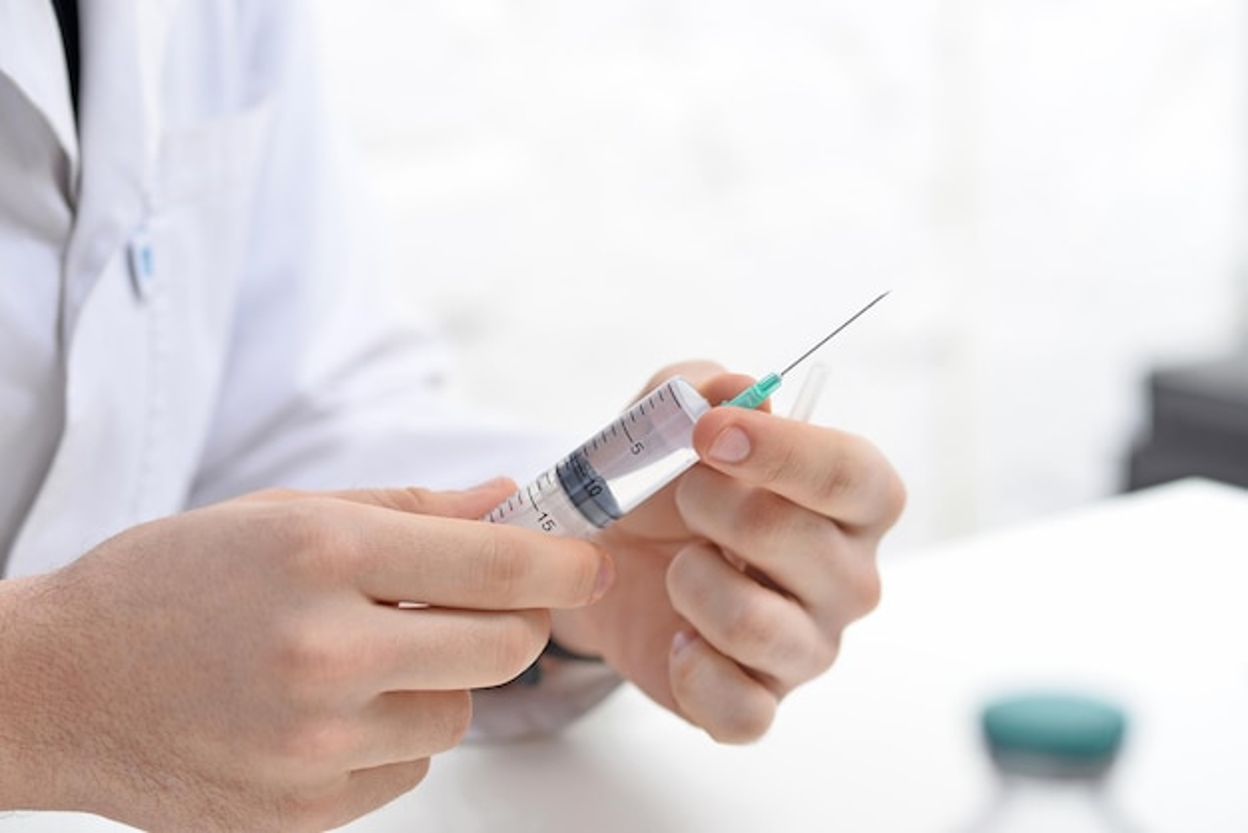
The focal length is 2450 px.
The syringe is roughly 2.3 cm across.
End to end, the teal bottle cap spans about 3.4 cm.
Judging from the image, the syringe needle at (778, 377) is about 5.5 cm long.
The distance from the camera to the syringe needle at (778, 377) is 70.3 cm.
